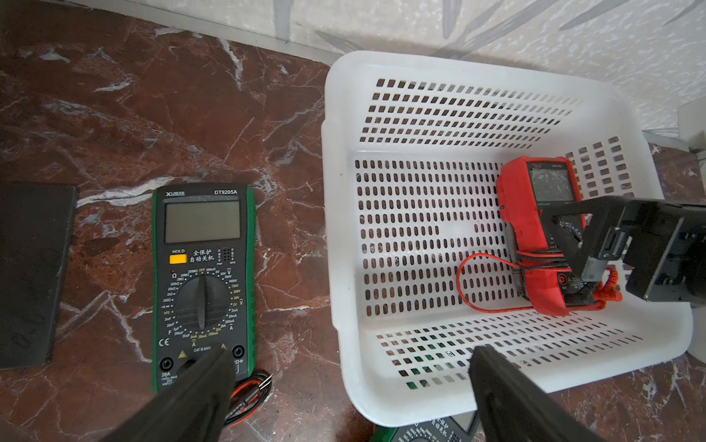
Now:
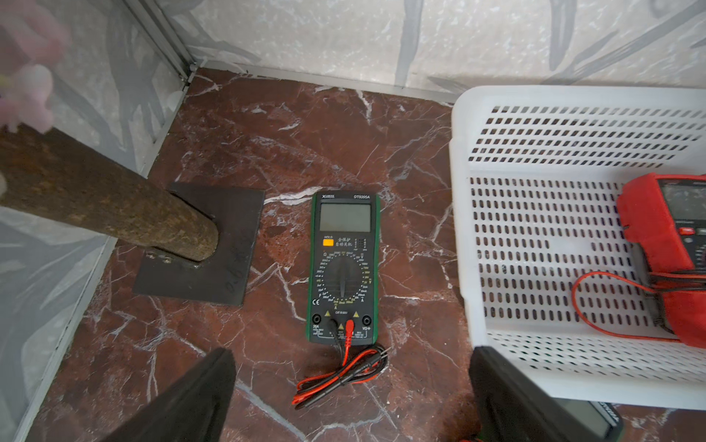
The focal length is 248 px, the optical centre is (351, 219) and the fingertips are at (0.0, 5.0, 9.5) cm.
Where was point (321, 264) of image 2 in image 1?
[169, 290]
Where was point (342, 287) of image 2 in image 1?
[202, 316]
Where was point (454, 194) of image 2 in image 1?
[326, 185]
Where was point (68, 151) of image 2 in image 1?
out of view
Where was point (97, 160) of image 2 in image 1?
out of view
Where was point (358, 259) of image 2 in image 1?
[224, 276]
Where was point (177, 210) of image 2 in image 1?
out of view
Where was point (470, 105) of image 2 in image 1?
[349, 75]
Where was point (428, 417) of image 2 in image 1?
[319, 435]
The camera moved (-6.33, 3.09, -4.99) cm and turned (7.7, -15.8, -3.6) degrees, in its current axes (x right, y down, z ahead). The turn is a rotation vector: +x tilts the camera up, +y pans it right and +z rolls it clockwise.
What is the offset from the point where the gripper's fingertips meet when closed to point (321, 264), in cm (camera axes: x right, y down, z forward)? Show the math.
In image 1: (169, 290)
Lens distortion: small
Corrected for the turn = (169, 290) rotated by (-7.7, 15.8, 3.6) degrees = (249, 306)
Parallax in x = 249 - 321 = -72 px
Pixels from centre = 249 - 351 = -102 px
Depth = (focal length * move right - pixels from centre * move ahead) / parallax = (248 * (-6.33) - (-102) * (-4.99)) / (-72) = (-1569.84 - 508.98) / (-72) = -2078.82 / (-72) = 28.9 cm
Right of the camera ~ -3.4 cm
Down from the camera ~ 4.9 cm
From the fingertips = (right, down, depth) - fingertips = (-3.4, 4.9, 28.9) - (0.0, 5.0, 9.5) = (-3.4, -0.1, 19.4) cm
Is that point where the fingertips would close? no
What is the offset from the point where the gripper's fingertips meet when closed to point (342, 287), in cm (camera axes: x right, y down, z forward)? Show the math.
In image 1: (202, 316)
Lens distortion: small
Corrected for the turn = (202, 316) rotated by (-7.7, 15.8, 3.6) degrees = (272, 335)
Parallax in x = 272 - 342 = -70 px
Pixels from centre = 272 - 351 = -79 px
Depth = (focal length * move right - pixels from centre * move ahead) / parallax = (248 * (-6.33) - (-79) * (-4.99)) / (-70) = (-1569.84 - 394.21) / (-70) = -1964.05 / (-70) = 28.1 cm
Right of the camera ~ -0.9 cm
Down from the camera ~ 7.1 cm
From the fingertips = (right, down, depth) - fingertips = (-0.9, 7.1, 28.1) - (0.0, 5.0, 9.5) = (-0.9, 2.1, 18.6) cm
Is that point where the fingertips would close? no
